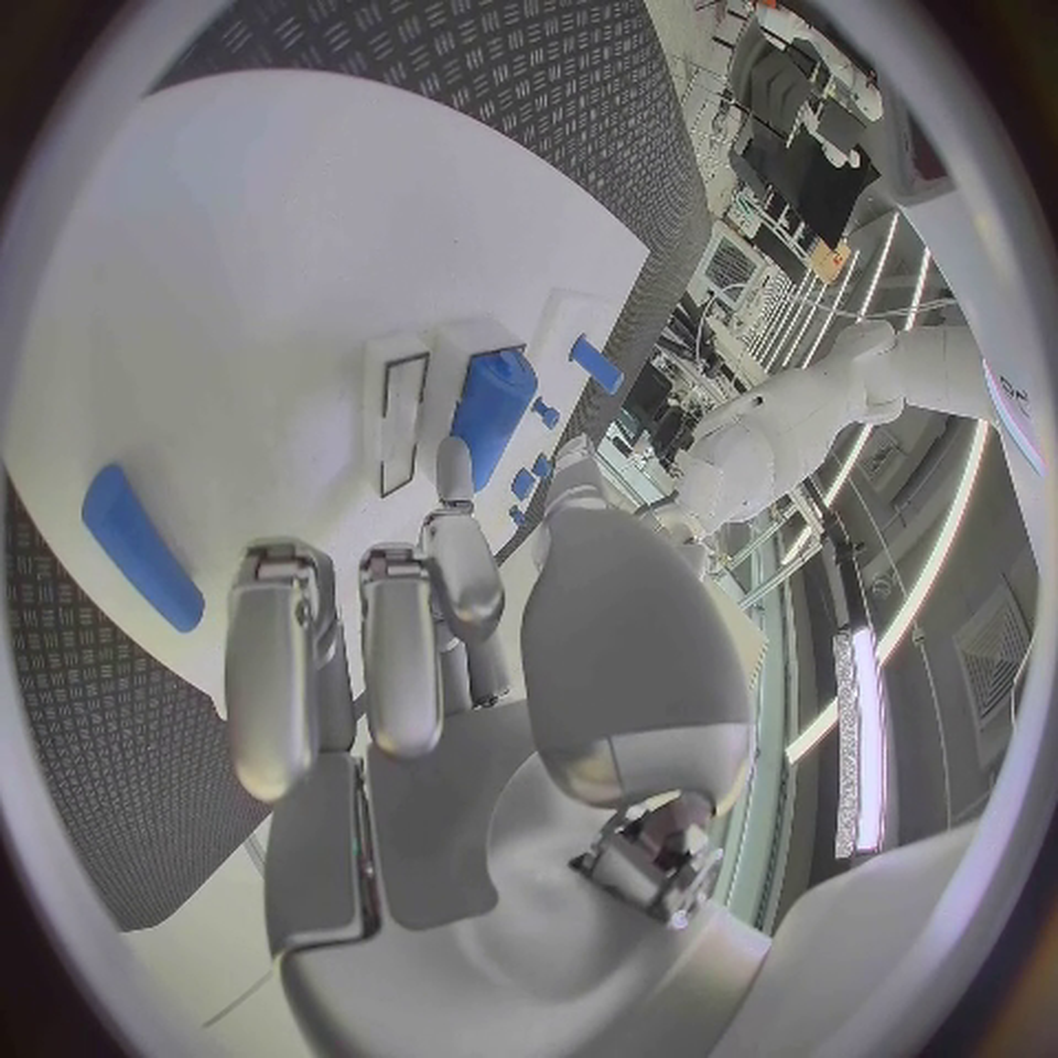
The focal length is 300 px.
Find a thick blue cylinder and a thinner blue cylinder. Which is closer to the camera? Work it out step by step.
Thick blue cylinder: pixel (497, 391), depth ≈ 11.2 cm
Thinner blue cylinder: pixel (585, 353), depth ≈ 20.5 cm
Comparison: 11.2 < 20.5
Closer: thick blue cylinder
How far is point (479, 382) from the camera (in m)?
0.111
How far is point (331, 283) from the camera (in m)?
0.063
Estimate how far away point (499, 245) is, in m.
0.103
